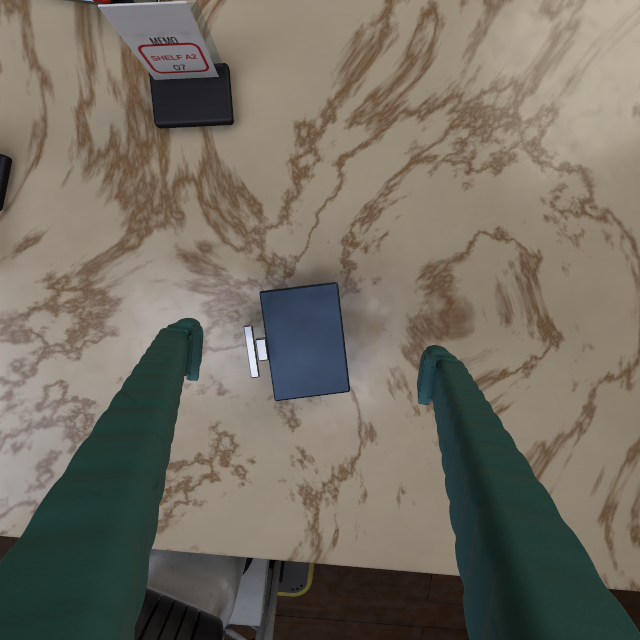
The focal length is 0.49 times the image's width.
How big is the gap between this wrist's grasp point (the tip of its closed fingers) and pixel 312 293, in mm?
98

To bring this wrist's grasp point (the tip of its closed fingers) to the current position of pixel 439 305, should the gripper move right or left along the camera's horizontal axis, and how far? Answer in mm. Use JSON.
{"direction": "right", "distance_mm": 164}

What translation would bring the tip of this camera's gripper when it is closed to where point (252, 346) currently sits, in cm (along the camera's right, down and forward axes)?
(-6.7, -0.5, 6.5)

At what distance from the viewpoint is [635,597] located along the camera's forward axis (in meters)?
1.333

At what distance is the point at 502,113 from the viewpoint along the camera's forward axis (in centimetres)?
41.2

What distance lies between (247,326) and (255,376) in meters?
0.056

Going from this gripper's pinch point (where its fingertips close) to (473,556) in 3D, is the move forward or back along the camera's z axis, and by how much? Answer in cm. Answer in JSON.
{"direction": "back", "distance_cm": 21.5}

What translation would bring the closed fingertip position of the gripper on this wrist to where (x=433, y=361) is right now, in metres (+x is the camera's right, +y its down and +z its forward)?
(0.096, -0.001, -0.041)

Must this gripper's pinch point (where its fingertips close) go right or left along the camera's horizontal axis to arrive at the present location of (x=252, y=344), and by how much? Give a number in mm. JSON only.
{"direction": "left", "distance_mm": 67}

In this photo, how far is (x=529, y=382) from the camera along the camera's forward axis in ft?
1.480

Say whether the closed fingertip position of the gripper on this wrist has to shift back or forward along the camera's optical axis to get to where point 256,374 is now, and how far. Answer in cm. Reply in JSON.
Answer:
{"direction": "forward", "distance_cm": 6.9}

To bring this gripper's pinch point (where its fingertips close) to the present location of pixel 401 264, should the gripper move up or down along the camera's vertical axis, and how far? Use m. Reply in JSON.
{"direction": "up", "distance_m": 0.105}

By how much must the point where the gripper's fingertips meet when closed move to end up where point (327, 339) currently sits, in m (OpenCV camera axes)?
(0.016, -0.011, 0.081)

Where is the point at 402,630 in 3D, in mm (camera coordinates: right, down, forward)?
(328, 1233, 1324)

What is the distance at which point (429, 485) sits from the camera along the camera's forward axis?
0.464 m

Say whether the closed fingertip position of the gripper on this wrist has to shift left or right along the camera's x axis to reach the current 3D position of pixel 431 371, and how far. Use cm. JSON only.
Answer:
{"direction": "right", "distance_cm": 9.5}

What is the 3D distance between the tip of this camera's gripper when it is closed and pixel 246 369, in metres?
0.168

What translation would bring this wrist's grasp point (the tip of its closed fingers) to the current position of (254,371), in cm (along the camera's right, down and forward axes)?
(-6.5, 2.3, 6.8)
